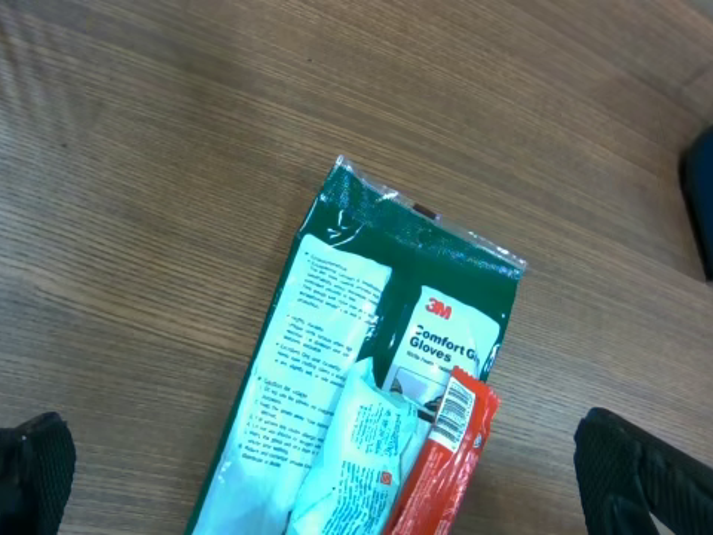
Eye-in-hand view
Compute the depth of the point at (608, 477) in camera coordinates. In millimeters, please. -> approx. 84 mm
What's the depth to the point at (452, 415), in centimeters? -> approx. 25.3 cm
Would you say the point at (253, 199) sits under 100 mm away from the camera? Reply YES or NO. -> NO
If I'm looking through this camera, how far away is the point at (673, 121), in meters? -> approx. 0.396 m
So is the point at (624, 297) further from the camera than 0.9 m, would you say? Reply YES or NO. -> NO
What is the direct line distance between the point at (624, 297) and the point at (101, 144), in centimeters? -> approx. 34.6 cm
